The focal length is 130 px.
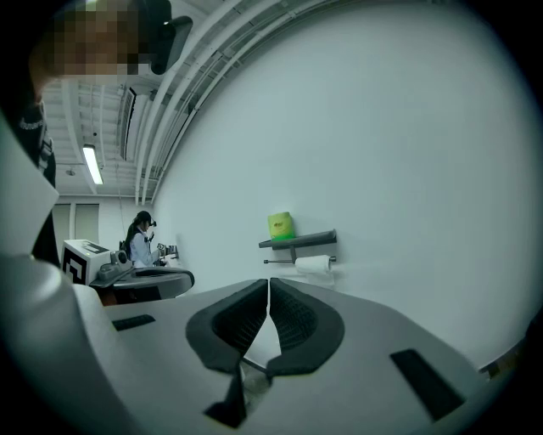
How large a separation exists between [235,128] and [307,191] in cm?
68.8

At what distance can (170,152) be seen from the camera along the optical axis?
5.163 ft

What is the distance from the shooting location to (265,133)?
2.046 ft

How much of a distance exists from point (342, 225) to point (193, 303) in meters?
0.478

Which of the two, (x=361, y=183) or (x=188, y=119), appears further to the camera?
(x=188, y=119)

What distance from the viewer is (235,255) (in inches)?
30.22

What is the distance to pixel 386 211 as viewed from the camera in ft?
1.108

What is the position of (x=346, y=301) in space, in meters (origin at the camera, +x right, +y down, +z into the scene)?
(0.045, 0.050, 0.060)

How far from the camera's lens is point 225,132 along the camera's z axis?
0.842m

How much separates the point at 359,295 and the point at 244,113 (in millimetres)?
1156

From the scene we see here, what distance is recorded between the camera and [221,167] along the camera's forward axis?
33.62 inches

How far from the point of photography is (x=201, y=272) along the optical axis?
1.082 meters

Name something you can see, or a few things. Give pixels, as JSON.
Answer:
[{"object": "person", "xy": [141, 238]}]

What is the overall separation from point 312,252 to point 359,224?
20.6 cm

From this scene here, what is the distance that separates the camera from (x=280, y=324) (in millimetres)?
81

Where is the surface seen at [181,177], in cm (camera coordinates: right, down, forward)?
(-107.7, -45.7, 136.7)

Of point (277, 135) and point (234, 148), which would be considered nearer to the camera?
point (277, 135)

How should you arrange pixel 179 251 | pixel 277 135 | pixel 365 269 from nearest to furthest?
pixel 365 269 < pixel 277 135 < pixel 179 251
